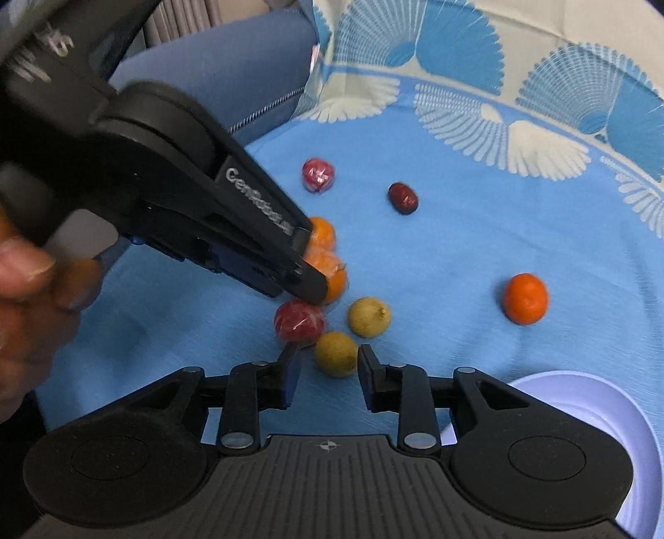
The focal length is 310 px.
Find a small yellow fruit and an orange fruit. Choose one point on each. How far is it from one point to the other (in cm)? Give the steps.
Small yellow fruit: at (369, 317), depth ≈ 19.1 cm
Orange fruit: at (524, 296), depth ≈ 18.7 cm
Offset in the image plane ≈ 11.2 cm
Depth offset = 19.1 - 18.7 = 0.4 cm
Distance = √(offset in the image plane² + depth offset²) = √(11.2² + 0.4²) = 11.2 cm
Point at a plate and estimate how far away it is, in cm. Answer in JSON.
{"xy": [582, 395], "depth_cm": 13.7}
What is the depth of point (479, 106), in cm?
36.3
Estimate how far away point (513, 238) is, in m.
0.24
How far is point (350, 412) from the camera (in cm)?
17.2
